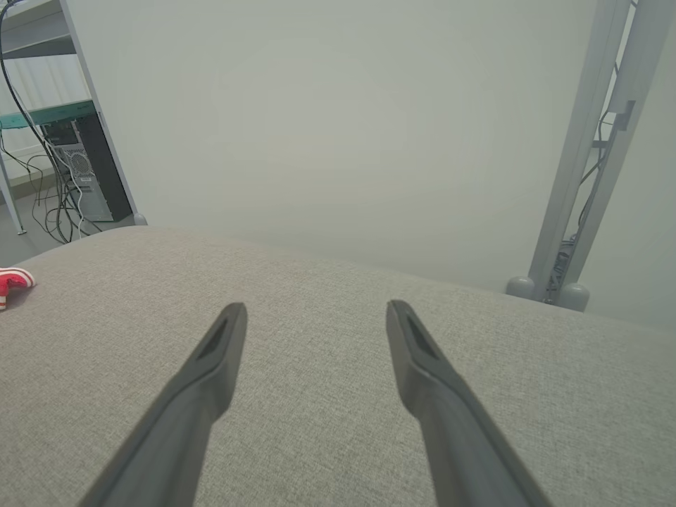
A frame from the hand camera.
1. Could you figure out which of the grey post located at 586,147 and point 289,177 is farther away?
point 289,177
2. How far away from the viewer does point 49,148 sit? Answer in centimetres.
approx. 145.7 cm
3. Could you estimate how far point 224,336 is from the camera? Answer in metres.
approx. 0.086 m
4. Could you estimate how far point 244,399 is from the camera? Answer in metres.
approx. 0.211 m
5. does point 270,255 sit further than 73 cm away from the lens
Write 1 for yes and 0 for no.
0
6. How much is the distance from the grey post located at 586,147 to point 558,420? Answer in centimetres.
approx. 41.7 cm
